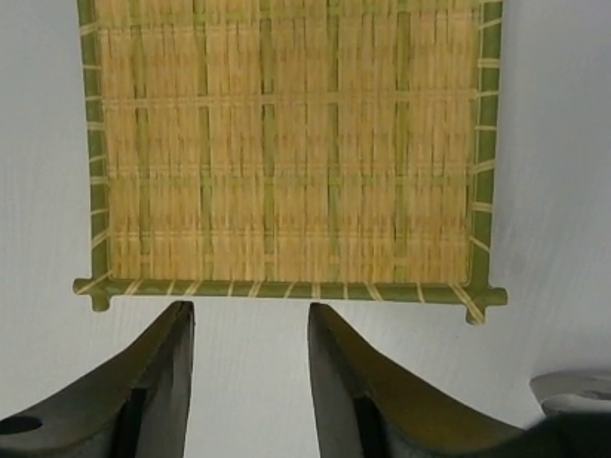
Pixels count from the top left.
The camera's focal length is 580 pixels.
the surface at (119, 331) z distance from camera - 0.335 m.
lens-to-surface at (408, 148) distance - 0.299 m.
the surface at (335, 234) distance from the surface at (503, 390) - 0.125 m.
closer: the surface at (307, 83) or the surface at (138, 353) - The surface at (138, 353).
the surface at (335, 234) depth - 0.309 m.
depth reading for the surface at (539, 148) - 0.300 m.
